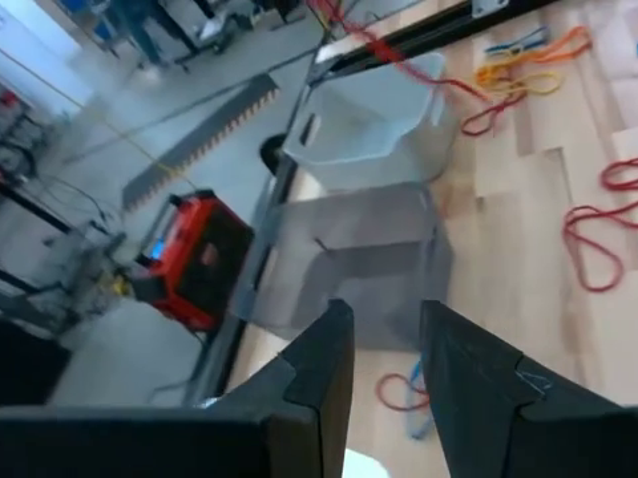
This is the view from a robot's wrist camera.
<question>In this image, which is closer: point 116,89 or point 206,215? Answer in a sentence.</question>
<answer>Point 206,215 is the nearer one.</answer>
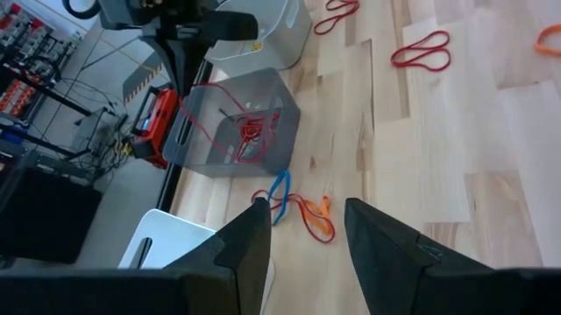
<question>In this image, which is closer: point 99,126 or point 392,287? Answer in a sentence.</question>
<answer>Point 392,287 is the nearer one.</answer>
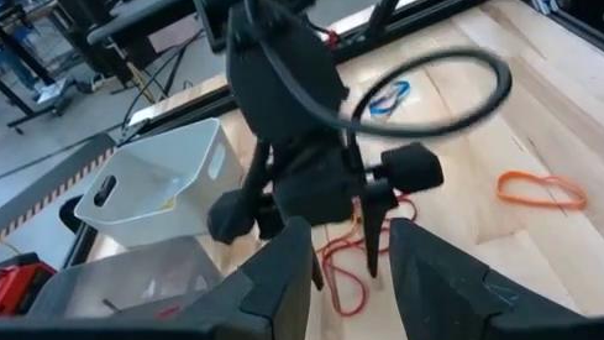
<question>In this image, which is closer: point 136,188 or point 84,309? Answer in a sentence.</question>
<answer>Point 84,309 is the nearer one.</answer>
